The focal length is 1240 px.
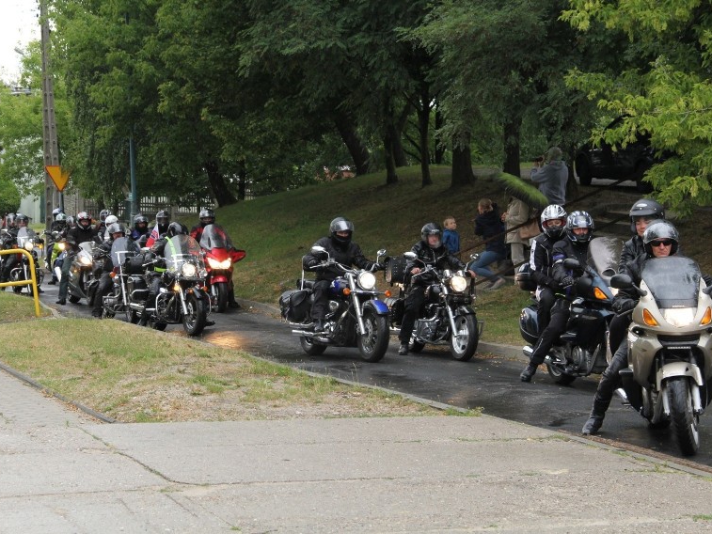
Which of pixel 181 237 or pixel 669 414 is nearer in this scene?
pixel 669 414

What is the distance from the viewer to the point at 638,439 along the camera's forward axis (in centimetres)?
939

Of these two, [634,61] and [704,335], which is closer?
[704,335]

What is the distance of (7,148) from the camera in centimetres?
6376

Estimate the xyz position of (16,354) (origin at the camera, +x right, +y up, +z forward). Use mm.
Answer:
(-3752, -972, 13697)

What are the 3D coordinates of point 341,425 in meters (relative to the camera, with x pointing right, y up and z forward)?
(-0.11, -1.22, 9.51)

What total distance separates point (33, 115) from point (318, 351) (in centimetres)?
5033

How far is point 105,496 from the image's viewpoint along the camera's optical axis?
6.77 m

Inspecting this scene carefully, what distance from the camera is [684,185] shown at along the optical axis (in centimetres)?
1394

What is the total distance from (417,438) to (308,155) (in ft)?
139

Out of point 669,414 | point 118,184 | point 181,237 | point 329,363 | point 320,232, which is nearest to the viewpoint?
point 669,414

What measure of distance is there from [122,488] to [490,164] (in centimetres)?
4318

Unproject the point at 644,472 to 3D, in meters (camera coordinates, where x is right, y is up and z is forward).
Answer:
(1.82, -1.29, 7.80)

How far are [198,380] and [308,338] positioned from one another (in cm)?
385

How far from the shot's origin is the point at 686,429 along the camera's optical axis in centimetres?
847

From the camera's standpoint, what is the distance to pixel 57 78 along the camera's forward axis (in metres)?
57.5

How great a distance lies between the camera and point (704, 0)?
47.7ft

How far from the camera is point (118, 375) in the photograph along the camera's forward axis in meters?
11.9

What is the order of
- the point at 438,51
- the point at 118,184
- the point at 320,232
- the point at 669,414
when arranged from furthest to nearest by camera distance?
1. the point at 118,184
2. the point at 320,232
3. the point at 438,51
4. the point at 669,414

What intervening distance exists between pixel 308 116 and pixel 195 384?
20.4m

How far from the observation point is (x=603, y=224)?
74.5 feet

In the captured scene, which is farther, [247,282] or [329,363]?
[247,282]

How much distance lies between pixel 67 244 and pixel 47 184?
1170 centimetres
